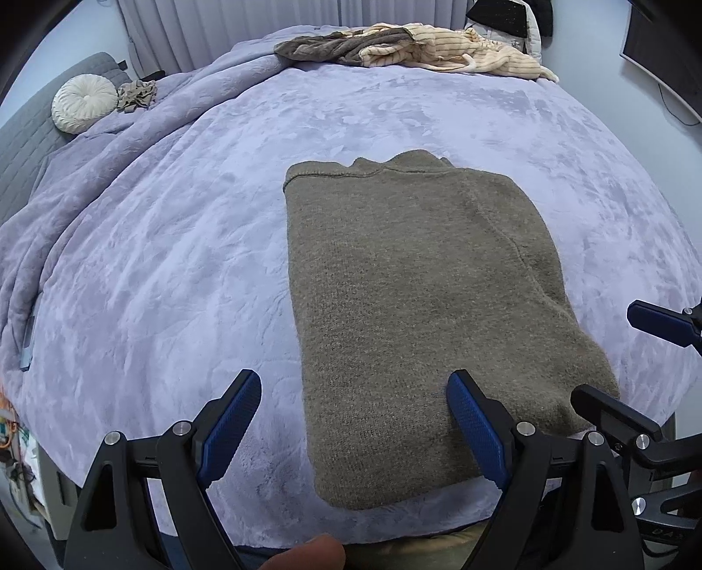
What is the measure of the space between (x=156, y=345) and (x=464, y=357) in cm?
24.2

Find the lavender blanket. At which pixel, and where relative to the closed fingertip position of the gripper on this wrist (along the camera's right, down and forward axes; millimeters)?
(176, 263), offset (-183, -72, 105)

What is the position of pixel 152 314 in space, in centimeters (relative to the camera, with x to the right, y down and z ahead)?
(-19.1, 1.4, 20.6)

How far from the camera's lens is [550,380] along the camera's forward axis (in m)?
0.122

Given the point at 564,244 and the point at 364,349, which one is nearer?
the point at 364,349

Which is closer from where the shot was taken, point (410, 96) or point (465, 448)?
point (465, 448)

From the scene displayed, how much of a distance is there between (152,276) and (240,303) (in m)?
0.127

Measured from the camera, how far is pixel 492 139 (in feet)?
1.028

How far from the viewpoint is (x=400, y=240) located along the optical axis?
0.591ft

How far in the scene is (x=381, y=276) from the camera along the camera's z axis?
16.1 centimetres

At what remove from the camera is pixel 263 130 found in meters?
0.355

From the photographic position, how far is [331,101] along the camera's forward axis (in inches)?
14.92

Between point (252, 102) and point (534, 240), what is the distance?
541mm

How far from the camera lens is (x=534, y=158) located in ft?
0.956

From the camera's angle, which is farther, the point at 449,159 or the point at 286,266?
the point at 449,159

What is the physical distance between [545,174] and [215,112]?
0.627 meters

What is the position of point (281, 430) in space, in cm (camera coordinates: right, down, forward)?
(-4.8, 8.6, 16.0)

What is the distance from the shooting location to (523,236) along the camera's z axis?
0.168 m
